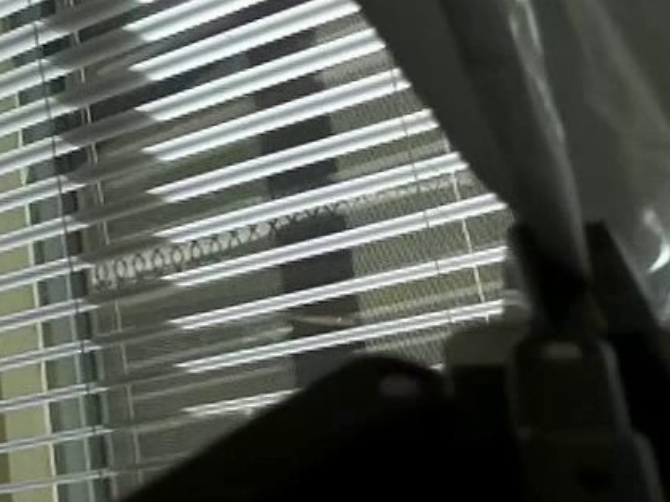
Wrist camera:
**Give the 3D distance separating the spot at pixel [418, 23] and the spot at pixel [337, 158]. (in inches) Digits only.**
16

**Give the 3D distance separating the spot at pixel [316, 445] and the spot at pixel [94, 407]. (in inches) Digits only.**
21

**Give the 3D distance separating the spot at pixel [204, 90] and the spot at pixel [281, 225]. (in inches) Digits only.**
3

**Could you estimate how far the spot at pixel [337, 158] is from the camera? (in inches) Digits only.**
22

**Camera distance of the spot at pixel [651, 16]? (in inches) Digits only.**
6

